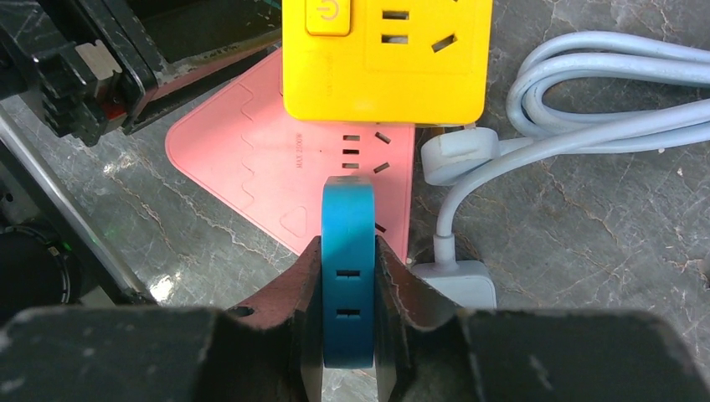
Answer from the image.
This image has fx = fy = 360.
### Does reaching the yellow socket cube located at (385, 59) with the camera take a longer move than reaching the white plug located at (452, 151)?
no

### If the white plug located at (452, 151) were exchanged with the pink triangular power strip located at (259, 167), would the white plug located at (452, 151) have to travel leftward in the camera's view?
yes

### Is the pink triangular power strip located at (259, 167)'s center x pixel coordinate greater than the white plug located at (452, 151)'s?
no

### To get the yellow socket cube located at (385, 59) sharp after focusing on the pink triangular power strip located at (259, 167), would the focus have to move closer in?
yes

